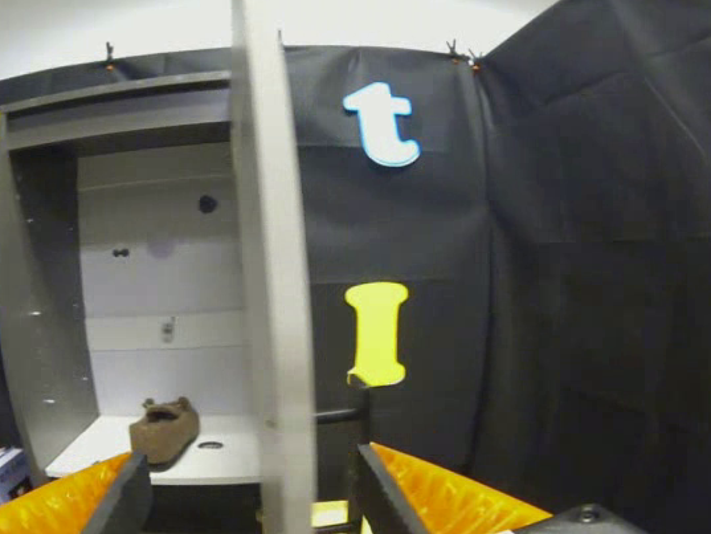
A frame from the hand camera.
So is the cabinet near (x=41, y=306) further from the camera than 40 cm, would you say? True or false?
True
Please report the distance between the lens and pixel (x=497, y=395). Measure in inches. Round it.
Estimated at 47 in.
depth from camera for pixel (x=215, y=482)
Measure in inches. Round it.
Depth: 20 in.
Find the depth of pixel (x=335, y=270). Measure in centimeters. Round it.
Maybe 112 cm.
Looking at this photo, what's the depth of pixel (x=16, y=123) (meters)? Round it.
Around 0.44 m.
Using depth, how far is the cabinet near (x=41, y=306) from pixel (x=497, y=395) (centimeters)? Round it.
I'd say 117 cm.
